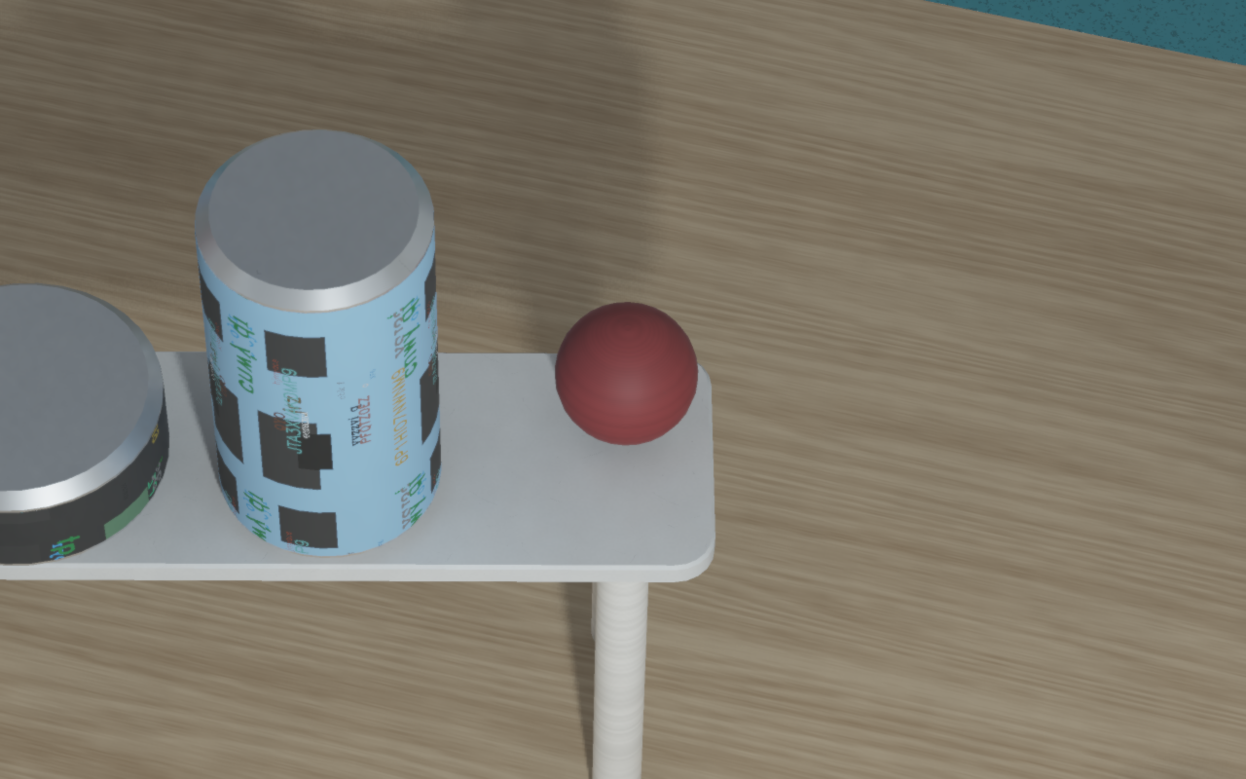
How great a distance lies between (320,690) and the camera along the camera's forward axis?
4.426 feet

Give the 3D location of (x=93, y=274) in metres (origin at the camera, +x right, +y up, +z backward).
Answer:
(-0.187, 0.041, -1.457)

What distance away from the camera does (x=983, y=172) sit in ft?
4.900

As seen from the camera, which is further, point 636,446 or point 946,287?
point 946,287

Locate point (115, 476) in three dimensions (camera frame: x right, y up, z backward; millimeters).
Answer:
(-147, -25, -1192)

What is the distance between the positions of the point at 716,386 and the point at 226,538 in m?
0.265

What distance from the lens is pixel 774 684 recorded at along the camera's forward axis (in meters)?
1.354

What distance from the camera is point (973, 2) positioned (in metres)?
2.659

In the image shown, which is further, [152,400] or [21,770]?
[21,770]

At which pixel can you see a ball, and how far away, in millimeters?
(626,373), 1208 millimeters

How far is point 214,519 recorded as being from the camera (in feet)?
4.004

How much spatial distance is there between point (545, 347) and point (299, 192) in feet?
1.017

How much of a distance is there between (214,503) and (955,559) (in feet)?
0.934

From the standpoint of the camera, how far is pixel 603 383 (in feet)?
3.969

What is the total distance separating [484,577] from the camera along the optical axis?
1215 millimetres

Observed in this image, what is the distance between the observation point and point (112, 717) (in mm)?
1341

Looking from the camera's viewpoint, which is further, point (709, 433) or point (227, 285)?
point (709, 433)

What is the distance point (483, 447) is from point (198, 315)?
9.33 inches
